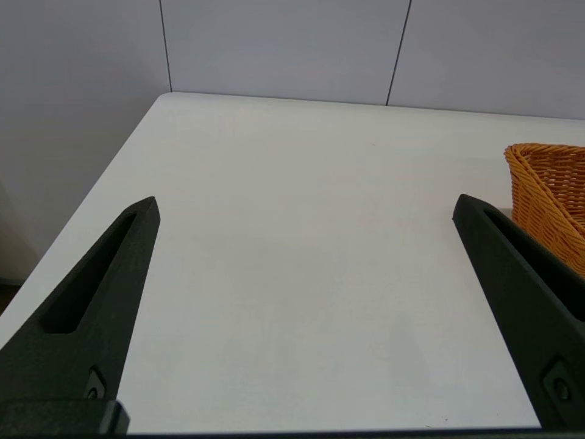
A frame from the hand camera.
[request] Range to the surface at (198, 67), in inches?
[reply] Around 26.3 in.
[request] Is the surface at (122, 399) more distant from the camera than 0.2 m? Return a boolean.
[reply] True
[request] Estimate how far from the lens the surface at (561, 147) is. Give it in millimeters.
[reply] Around 455 mm.
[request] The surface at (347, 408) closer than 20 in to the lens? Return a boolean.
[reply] True
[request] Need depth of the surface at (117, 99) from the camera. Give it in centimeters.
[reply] Looks like 71.1 cm.
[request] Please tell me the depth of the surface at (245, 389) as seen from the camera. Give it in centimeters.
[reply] About 29.4 cm from the camera.
